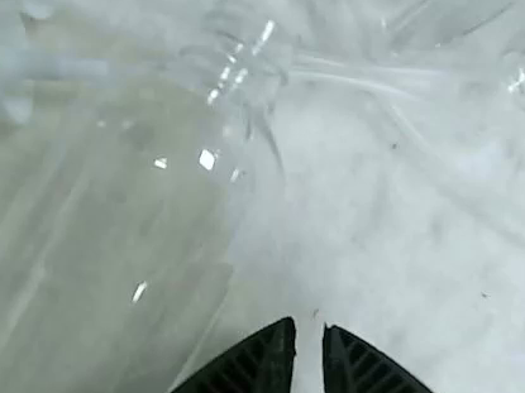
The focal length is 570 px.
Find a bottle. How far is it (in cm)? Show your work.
Location: (85, 305)
Edge pixels: (14, 194), (201, 334)
Size in pixels = sqrt((201 - 14)^2 + (334 - 194)^2) = 234 px
Physical size ≈ 5.1 cm
Depth = focal length * physical size / size in pixels = 570 * 5.1 / 234 = 12.4 cm
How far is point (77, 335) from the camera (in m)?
0.128
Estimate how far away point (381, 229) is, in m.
0.139
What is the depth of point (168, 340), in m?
0.132
